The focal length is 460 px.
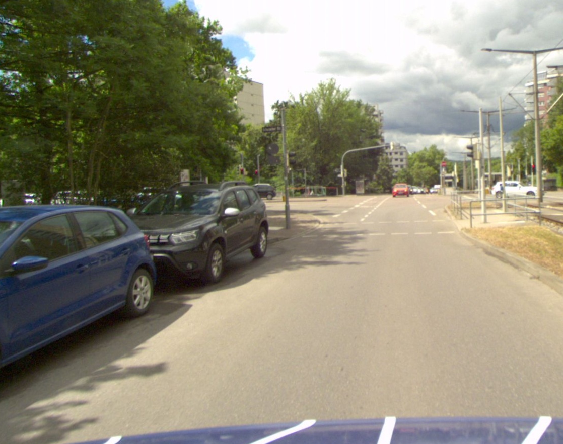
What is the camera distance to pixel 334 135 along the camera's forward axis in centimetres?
6048

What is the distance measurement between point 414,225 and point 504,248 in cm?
720

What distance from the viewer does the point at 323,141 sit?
62635 millimetres

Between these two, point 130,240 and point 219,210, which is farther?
point 219,210

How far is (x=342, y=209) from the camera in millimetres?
27984

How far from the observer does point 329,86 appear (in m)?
62.7

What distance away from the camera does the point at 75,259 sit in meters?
5.39

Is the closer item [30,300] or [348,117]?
[30,300]

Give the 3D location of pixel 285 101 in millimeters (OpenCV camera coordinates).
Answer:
(1216, -19521, 75173)

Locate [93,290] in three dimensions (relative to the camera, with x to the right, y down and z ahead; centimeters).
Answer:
(-184, 70, 547)

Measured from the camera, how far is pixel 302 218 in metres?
20.9

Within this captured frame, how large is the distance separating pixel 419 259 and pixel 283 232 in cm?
777

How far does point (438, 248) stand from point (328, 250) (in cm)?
281

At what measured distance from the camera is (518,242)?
9.98 meters

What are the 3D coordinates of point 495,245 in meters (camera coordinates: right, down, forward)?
(5.05, 0.58, 10.03)

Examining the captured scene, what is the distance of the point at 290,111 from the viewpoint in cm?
6269

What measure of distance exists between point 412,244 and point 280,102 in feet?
219

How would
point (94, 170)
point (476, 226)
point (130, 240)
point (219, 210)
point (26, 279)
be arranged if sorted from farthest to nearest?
point (476, 226) > point (94, 170) > point (219, 210) > point (130, 240) > point (26, 279)

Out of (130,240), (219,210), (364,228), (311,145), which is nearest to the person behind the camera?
(130,240)

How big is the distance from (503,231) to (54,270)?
11.1 meters

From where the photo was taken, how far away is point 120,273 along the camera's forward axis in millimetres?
5983

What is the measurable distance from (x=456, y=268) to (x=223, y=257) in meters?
4.21

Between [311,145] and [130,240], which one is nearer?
[130,240]
